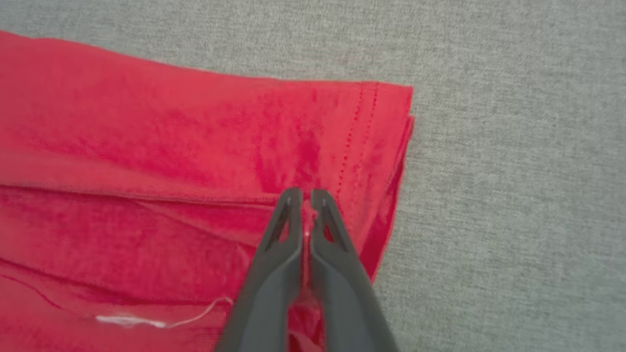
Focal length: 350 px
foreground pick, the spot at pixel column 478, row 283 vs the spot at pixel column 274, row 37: the spot at pixel column 478, row 283
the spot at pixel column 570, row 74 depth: 13.8cm
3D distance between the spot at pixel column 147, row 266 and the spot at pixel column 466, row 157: 13.2cm
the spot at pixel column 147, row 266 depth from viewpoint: 13.6cm
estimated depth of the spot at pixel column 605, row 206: 12.7cm
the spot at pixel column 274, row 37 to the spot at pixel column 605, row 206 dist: 14.4cm
